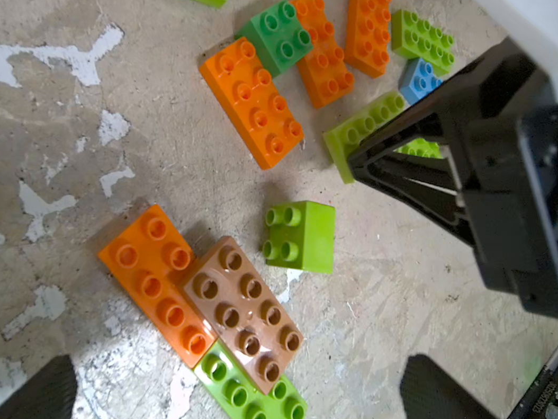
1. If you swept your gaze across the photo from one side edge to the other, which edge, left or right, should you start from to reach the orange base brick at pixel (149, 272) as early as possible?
Left.
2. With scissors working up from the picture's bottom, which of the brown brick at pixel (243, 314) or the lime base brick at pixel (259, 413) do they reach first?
The lime base brick.
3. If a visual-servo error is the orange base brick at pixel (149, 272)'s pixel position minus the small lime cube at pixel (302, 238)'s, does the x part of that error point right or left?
Left.
